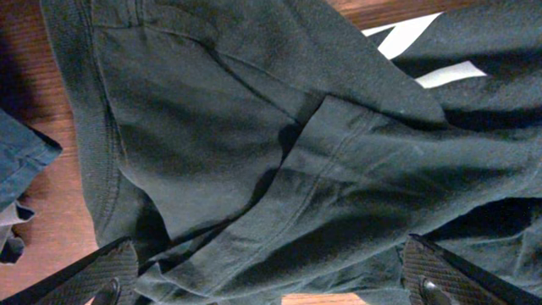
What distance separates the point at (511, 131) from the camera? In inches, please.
Depth: 4.7 in.
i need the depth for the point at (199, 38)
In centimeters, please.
Somewhere near 12.5 cm.
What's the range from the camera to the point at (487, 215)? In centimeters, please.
About 14.6 cm.
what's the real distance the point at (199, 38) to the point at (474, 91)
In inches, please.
5.0 in or so.
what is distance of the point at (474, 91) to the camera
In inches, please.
The depth is 4.9 in.
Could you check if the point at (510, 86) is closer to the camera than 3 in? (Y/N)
N
